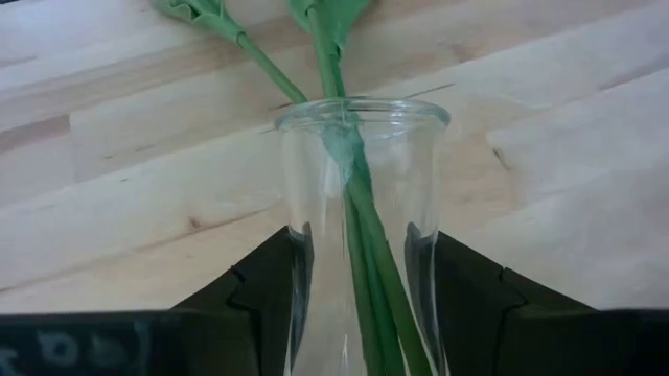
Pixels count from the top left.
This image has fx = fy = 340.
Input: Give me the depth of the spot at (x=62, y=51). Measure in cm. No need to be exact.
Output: 20 cm
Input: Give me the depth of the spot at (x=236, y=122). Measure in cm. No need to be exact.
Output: 18 cm
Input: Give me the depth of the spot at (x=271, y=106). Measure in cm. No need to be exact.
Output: 19 cm
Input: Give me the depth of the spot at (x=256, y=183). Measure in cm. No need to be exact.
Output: 17 cm
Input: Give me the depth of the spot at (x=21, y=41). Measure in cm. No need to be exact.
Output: 20 cm
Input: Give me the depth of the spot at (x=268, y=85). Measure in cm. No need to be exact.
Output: 19 cm
